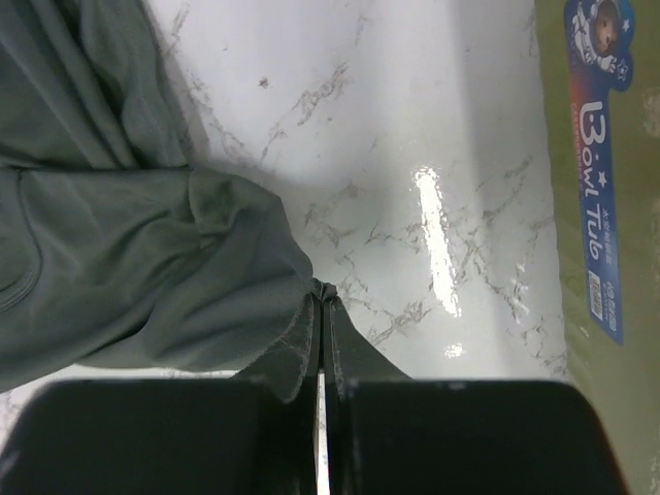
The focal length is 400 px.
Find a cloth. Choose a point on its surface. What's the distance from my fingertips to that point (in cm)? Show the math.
Where the fingertips would meet: at (322, 304), depth ≈ 14.9 cm
Cloth: at (142, 260), depth ≈ 25.0 cm
Forward = object depth - fingertip depth = 25.0 - 14.9 = 10.1 cm
Right of the fingertips ≈ -11.3 cm
Down from the fingertips ≈ -1.3 cm
Distance = √(forward² + right² + down²) = √(10.1² + (-11.3)² + (-1.3)²) = 15.2 cm
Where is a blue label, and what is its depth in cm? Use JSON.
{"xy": [599, 25], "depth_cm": 12.1}
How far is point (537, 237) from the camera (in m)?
0.224
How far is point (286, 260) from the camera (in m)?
0.230
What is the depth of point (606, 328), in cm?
15.1
